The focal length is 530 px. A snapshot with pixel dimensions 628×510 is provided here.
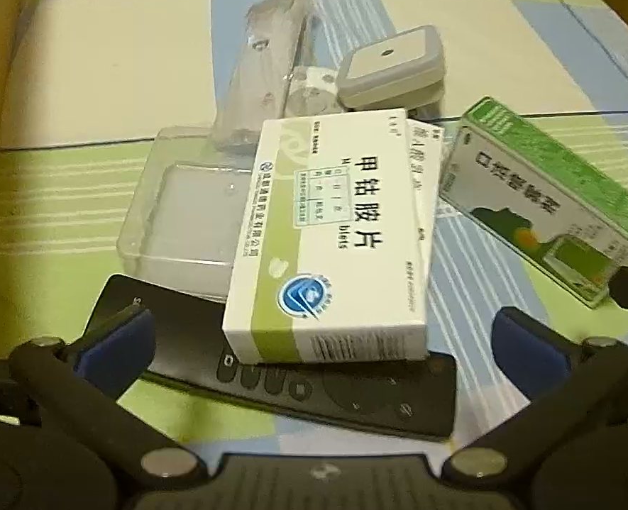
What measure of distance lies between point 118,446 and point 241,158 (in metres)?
0.234

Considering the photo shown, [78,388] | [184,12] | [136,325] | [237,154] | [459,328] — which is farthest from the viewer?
[184,12]

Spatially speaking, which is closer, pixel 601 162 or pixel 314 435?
pixel 314 435

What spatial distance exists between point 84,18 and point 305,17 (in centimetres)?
17.0

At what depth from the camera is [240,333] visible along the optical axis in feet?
0.606

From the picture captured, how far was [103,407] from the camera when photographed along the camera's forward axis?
0.076 metres

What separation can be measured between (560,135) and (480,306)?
0.548 ft

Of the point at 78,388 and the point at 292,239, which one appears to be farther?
the point at 292,239

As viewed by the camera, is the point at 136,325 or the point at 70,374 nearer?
the point at 70,374

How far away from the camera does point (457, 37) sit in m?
0.392

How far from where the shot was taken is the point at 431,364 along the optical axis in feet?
0.714

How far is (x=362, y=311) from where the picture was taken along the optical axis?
182 millimetres

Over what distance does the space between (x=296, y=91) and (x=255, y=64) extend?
0.032 m

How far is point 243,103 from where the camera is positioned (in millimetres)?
289

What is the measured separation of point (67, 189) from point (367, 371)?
17.8cm

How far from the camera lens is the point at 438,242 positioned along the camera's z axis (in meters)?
0.272

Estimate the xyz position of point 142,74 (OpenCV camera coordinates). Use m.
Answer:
(-0.113, -0.115, 0.318)

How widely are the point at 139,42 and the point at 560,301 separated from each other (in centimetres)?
31.6

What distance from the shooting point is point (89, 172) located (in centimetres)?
26.8

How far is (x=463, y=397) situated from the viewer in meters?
0.224

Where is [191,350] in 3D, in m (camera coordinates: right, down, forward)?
(-0.048, 0.038, 0.205)

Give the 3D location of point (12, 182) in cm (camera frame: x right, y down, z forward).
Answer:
(-16.6, -3.5, 25.5)

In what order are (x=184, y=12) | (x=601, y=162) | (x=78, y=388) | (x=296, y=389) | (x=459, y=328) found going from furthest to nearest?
(x=184, y=12), (x=601, y=162), (x=459, y=328), (x=296, y=389), (x=78, y=388)
